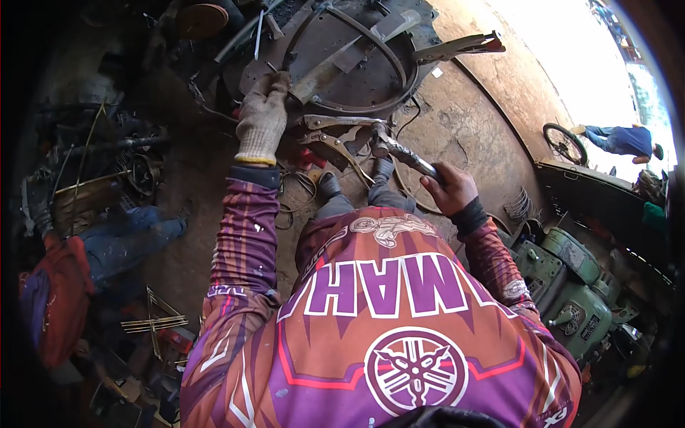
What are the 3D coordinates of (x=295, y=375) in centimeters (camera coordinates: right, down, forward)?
(-4.1, 12.3, 14.0)

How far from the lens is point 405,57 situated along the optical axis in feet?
1.026

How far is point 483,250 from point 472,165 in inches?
46.21

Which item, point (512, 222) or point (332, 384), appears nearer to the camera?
point (332, 384)

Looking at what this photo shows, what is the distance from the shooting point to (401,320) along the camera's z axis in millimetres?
192

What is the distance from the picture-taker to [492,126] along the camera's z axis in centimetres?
116.4

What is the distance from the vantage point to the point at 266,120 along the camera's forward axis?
10.09 inches

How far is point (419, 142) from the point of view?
1.179 m

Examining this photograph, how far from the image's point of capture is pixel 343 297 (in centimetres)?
22.1

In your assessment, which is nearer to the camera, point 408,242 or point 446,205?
point 408,242

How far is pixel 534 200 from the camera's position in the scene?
1390mm

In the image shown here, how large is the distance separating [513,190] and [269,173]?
1.735 m

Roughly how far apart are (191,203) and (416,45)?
1410 millimetres

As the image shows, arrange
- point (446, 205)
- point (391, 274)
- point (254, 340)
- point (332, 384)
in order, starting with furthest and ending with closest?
point (446, 205), point (391, 274), point (254, 340), point (332, 384)

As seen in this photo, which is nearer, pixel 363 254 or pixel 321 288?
pixel 321 288

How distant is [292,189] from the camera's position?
1218 mm

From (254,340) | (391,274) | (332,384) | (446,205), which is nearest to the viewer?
(332,384)

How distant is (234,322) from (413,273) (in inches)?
8.42

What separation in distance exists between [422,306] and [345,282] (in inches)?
3.53

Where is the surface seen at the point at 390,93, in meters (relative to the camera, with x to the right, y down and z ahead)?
(0.077, -0.226, 0.337)

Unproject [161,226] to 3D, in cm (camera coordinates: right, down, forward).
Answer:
(-101.6, 3.0, 87.8)

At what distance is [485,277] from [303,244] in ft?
1.230

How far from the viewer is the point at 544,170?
1250 mm
